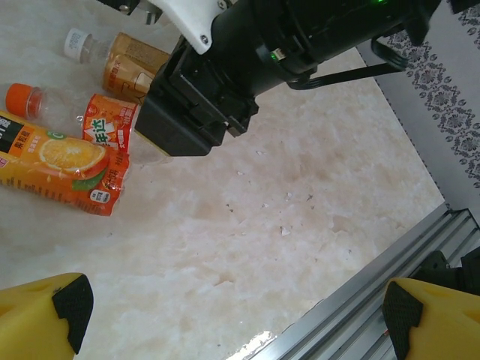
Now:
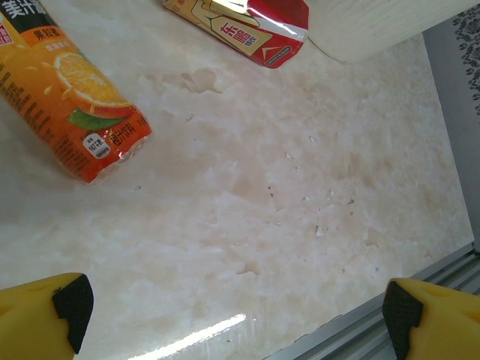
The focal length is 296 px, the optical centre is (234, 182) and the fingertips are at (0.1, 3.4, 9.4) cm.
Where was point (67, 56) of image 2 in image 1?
[45, 147]
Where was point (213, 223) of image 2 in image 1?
[182, 247]
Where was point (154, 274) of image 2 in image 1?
[138, 302]
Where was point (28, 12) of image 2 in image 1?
[2, 133]
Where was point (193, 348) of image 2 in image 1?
[187, 358]
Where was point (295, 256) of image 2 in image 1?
[265, 258]
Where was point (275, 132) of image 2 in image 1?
[223, 156]
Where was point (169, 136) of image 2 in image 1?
[128, 185]
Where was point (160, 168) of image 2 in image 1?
[125, 214]
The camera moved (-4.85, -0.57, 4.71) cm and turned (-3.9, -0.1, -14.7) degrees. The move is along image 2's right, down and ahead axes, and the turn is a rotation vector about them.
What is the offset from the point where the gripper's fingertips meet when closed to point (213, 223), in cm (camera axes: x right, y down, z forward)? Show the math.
Same point in image 1: (182, 247)
Lens distortion: small
With the camera's turn undone = (182, 247) rotated by (3.9, 0.1, 14.7) degrees = (171, 211)
Disparity in x = 171 - 213 = -42 px
Pixels from centre = 171 - 234 = -63 px
Depth = (focal length * move right - pixels from centre * move ahead) / disparity = (296 * (-4.85) - (-63) * 4.71) / (-42) = (-1435.6 - (-296.73)) / (-42) = -1138.87 / (-42) = 27.1 cm
Right of the camera = (x - centre x) * depth / focal length = (213 - 234) * 27.1 / 296 = -1.9 cm
Down from the camera = (y - centre y) * depth / focal length = (223 - 182) * 27.1 / 296 = 3.8 cm
From the fingertips = (right, down, depth) - fingertips = (-1.9, 3.8, 27.1) - (0.1, 3.4, 9.4) = (-2.0, 0.4, 17.7) cm
Between the fingers? no
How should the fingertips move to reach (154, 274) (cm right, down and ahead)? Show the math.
Same point in image 1: (138, 302)
Lens distortion: small
With the camera's turn undone = (138, 302) rotated by (3.9, 0.1, 14.7) degrees = (116, 252)
Disparity in x = 116 - 154 = -38 px
Pixels from centre = 116 - 234 = -118 px
Depth = (focal length * move right - pixels from centre * move ahead) / disparity = (296 * (-4.85) - (-118) * 4.71) / (-38) = (-1435.6 - (-555.78)) / (-38) = -879.82 / (-38) = 23.2 cm
Right of the camera = (x - centre x) * depth / focal length = (154 - 234) * 23.2 / 296 = -6.3 cm
Down from the camera = (y - centre y) * depth / focal length = (274 - 182) * 23.2 / 296 = 7.2 cm
From the fingertips = (right, down, depth) - fingertips = (-6.3, 7.2, 23.2) - (0.1, 3.4, 9.4) = (-6.4, 3.8, 13.8) cm
Between the fingers? no
